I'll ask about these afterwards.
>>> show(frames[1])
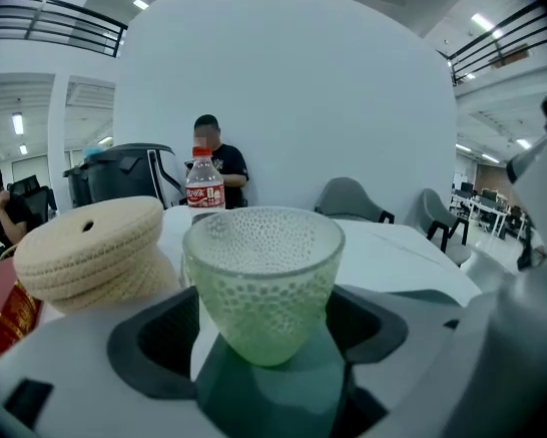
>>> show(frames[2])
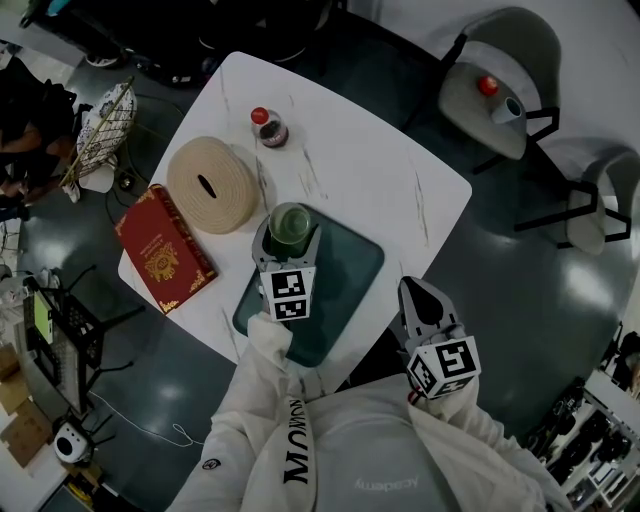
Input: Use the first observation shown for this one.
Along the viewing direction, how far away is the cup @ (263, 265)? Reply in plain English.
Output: Its depth is about 12.7 cm.
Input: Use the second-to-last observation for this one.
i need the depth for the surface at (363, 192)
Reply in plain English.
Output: It's 102.9 cm away.
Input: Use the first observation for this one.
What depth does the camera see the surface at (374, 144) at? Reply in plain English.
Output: The surface at (374, 144) sits about 93.2 cm away.
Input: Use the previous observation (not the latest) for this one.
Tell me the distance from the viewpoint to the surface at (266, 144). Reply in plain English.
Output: It's about 108.0 cm away.
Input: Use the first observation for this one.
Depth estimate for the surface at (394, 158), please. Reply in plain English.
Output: Close to 93.3 cm.
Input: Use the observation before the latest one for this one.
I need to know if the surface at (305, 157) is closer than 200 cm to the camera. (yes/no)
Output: yes
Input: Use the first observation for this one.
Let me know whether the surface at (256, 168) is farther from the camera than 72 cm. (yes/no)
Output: yes
